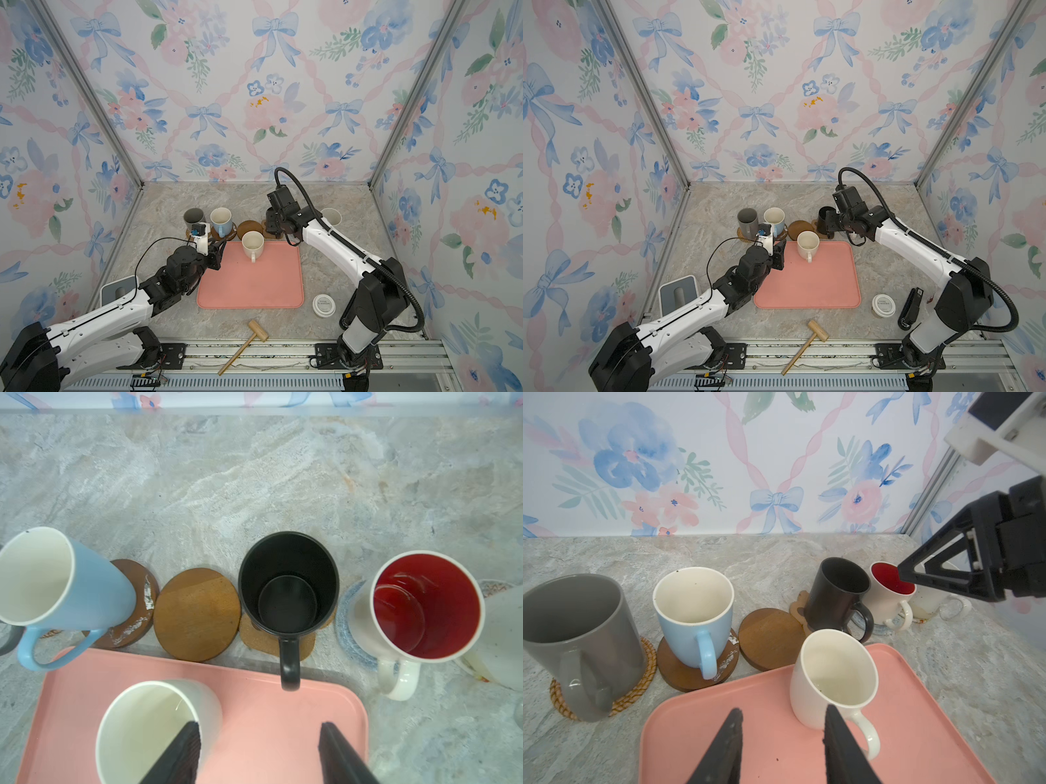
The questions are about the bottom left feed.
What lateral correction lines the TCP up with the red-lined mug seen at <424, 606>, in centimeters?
right by 17.5
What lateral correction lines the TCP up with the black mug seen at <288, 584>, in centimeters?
right by 3.8
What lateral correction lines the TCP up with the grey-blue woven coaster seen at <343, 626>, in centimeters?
right by 9.9
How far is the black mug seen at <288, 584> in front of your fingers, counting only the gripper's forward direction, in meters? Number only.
0.198
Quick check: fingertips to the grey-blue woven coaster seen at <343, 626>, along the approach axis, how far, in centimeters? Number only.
16.5
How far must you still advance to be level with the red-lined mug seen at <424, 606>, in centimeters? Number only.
15.4
